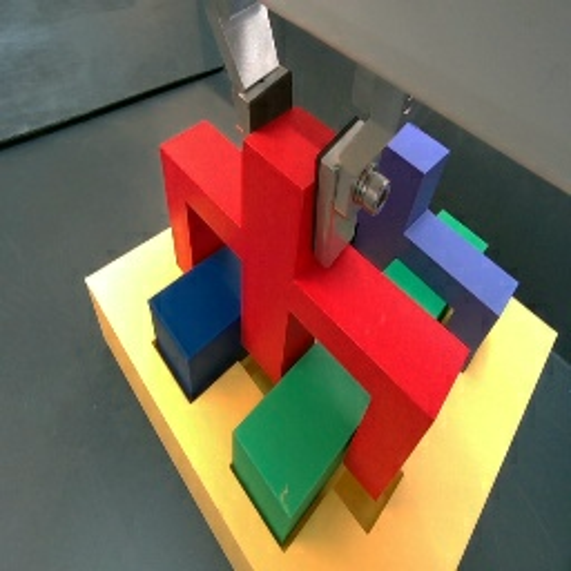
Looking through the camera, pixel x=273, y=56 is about 13 cm away.
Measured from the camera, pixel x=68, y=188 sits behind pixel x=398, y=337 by 22 cm.
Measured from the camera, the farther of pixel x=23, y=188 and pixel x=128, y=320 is pixel x=23, y=188.
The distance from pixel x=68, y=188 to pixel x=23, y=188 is 4 cm.
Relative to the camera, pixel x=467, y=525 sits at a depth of 17 cm.
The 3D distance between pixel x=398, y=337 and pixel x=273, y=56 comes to 9 cm.
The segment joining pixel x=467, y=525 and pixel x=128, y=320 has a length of 20 cm.
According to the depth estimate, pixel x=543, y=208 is 28 cm from the camera.
